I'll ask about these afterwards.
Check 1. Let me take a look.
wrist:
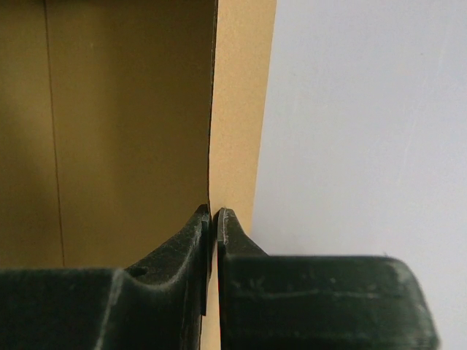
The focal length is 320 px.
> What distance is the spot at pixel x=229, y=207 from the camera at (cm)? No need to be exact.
14
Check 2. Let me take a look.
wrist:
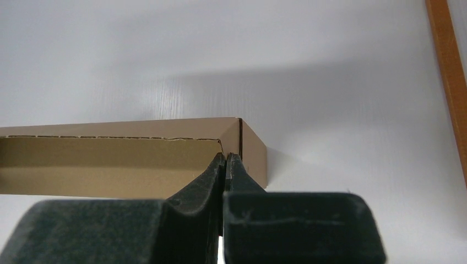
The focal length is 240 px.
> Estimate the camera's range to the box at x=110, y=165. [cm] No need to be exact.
19
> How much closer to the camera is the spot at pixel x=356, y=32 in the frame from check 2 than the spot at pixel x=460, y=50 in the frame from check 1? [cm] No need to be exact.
6
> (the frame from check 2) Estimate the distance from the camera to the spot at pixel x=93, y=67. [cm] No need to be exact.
43
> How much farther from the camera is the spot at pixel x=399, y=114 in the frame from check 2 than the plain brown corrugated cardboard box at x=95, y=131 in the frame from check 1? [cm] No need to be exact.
10
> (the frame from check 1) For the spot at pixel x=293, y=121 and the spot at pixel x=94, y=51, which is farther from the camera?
spot at pixel x=293, y=121
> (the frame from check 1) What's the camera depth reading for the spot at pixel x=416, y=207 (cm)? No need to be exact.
50
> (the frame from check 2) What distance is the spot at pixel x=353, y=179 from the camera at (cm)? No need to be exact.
32
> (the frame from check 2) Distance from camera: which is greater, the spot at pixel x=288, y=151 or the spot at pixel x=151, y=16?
spot at pixel x=151, y=16
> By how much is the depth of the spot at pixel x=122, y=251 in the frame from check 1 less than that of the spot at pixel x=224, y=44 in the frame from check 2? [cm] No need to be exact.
15
